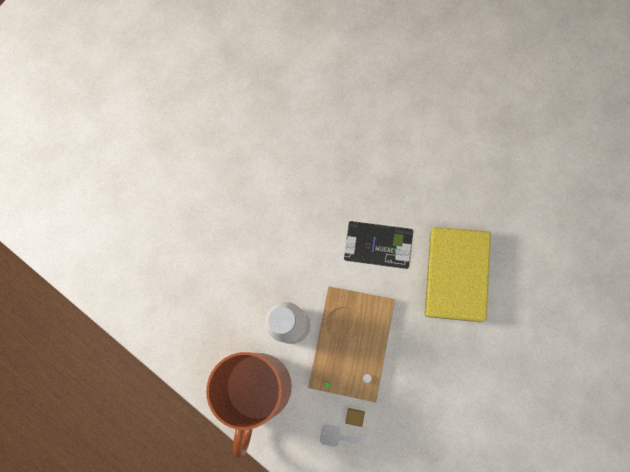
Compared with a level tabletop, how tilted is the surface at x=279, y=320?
0 deg

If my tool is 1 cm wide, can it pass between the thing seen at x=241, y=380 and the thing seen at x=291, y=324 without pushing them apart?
Yes

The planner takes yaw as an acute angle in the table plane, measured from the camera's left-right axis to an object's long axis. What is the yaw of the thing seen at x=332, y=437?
11 deg

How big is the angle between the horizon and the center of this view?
79 deg

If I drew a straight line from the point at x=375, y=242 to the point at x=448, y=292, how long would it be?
11 cm

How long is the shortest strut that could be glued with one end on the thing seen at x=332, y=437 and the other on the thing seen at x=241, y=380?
5 cm

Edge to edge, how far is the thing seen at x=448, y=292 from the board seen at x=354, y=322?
4 cm

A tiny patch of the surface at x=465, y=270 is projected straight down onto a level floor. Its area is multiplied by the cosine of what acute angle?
0 deg

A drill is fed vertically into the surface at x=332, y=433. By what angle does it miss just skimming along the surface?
90 deg

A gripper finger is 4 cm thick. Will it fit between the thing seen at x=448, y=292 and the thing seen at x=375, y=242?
No

